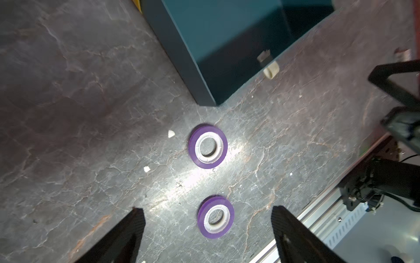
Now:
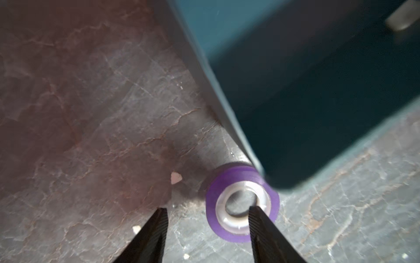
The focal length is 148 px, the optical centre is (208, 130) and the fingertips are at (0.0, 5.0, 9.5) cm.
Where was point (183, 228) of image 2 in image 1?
[175, 166]
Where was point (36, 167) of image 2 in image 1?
[79, 128]
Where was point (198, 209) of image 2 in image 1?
[184, 152]
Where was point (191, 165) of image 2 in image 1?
[180, 126]
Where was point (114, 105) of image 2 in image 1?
[135, 90]
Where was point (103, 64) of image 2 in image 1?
[130, 67]
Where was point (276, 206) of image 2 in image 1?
[226, 146]
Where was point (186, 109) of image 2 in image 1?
[177, 93]
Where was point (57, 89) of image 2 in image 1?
[100, 80]
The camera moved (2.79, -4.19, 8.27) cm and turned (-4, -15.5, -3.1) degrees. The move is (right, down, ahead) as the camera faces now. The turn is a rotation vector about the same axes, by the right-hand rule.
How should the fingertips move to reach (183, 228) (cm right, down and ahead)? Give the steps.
In image 1: (175, 166)
Lens distortion: small
Corrected for the turn = (175, 166) rotated by (4, 15.5, 3.1) degrees = (214, 154)
Shift in y = 154 − 228 = -74 px
Pixels from centre = 154 − 130 = 24 px
Depth = (focal length × move down − pixels from centre × move ahead) ÷ shift = (148 × (-4.19) − 24 × 8.27) ÷ (-74) = (-620.12 − 198.48) ÷ (-74) = -818.6 ÷ (-74) = 11.1 cm
Right of the camera ≈ -1.9 cm
Down from the camera ≈ 6.9 cm
Offset = (right, down, depth) − fingertips = (-1.9, 6.9, 11.1) − (0.0, 5.0, 9.5) = (-1.9, 1.9, 1.6) cm
If I closed now, would that point be between the fingertips? no
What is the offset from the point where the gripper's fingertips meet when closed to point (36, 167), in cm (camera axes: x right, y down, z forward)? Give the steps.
In image 1: (79, 128)
Lens distortion: small
Corrected for the turn = (79, 128) rotated by (4, 15.5, 3.1) degrees = (137, 114)
Shift in x = 137 − 36 = 101 px
Pixels from centre = 137 − 208 = -71 px
Depth = (focal length × move right − pixels from centre × move ahead) ÷ shift = (148 × 2.79 − (-71) × 8.27) ÷ 101 = (412.92 − (-587.17)) ÷ 101 = 1000.09 ÷ 101 = 9.9 cm
Right of the camera ≈ -11.6 cm
Down from the camera ≈ 2.3 cm
Offset = (right, down, depth) − fingertips = (-11.6, 2.3, 9.9) − (0.0, 5.0, 9.5) = (-11.6, -2.7, 0.4) cm
If I closed now, would that point be between the fingertips? no
